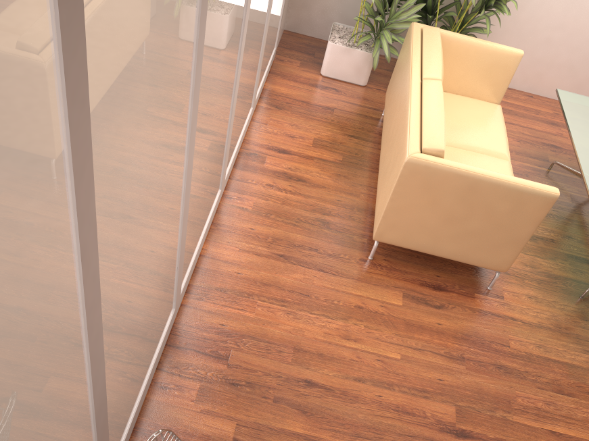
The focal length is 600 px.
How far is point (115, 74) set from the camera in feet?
4.41

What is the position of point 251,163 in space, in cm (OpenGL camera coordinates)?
(-31, 40, -428)

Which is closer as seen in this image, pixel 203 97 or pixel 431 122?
pixel 203 97

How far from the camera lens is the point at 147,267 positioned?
2.15 m

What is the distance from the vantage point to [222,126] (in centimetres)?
321

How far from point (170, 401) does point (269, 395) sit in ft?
1.61

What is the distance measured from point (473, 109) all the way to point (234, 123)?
1.93 meters

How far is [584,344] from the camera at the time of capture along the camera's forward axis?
3.62 metres

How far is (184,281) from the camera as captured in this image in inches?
125

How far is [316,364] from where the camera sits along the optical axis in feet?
10.2

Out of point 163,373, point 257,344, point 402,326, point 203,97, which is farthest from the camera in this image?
point 402,326

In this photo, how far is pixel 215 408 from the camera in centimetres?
280

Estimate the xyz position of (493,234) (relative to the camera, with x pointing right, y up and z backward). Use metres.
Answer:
(1.16, -0.08, -3.51)

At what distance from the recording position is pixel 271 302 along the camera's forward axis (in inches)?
132

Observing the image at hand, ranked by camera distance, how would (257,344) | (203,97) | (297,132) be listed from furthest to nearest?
(297,132)
(257,344)
(203,97)

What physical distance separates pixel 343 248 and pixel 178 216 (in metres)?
1.53

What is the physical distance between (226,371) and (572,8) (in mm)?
4509

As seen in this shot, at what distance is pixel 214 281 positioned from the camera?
339cm

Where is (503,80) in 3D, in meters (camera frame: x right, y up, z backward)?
(1.58, 1.05, -4.69)

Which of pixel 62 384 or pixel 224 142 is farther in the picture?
pixel 224 142

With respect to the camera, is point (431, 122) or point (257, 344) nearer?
point (257, 344)

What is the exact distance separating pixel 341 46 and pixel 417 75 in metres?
1.41

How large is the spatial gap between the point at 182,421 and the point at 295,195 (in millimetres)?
1870
